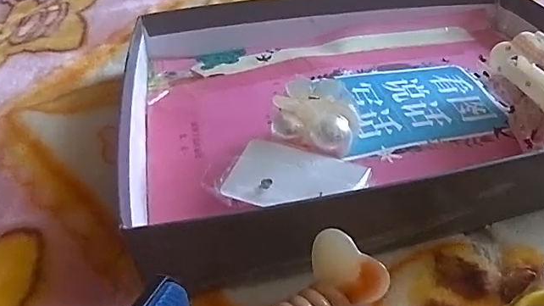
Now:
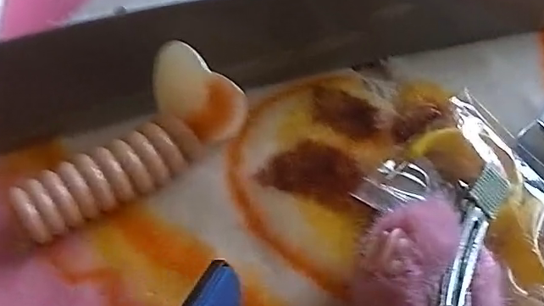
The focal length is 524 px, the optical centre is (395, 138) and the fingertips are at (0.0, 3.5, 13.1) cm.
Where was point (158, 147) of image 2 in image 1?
out of view
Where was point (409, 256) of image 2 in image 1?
out of view
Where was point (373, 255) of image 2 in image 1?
out of view
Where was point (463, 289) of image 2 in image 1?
out of view
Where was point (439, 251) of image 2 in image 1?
out of view
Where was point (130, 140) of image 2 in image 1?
[296, 303]
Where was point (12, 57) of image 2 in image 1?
[191, 234]
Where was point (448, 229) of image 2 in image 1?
out of view
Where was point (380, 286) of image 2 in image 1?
out of view
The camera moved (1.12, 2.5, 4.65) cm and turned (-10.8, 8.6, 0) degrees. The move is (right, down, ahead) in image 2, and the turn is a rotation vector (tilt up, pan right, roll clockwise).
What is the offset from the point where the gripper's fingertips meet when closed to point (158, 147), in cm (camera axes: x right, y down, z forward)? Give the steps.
Match in image 1: out of view, so can't triangulate
Depth by eye ≈ 13.5 cm
Right of the camera ≈ -6.6 cm
Down from the camera ≈ 0.3 cm
Offset = (right, down, depth) - fingertips = (-6.6, 0.3, 13.5) - (0.0, 3.5, 13.1) = (-6.6, -3.2, 0.4) cm
Between the fingers? no
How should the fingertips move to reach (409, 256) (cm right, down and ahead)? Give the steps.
Match in image 1: out of view, so can't triangulate
Depth by eye ≈ 11.1 cm
Right of the camera = (x - centre x) × depth / focal length = (409 - 395) × 11.1 / 524 = 0.3 cm
Down from the camera = (y - centre y) × depth / focal length = (256 - 138) × 11.1 / 524 = 2.5 cm
Offset = (right, down, depth) - fingertips = (0.3, 2.5, 11.1) - (0.0, 3.5, 13.1) = (0.3, -1.0, -2.0) cm
Between the fingers? maybe
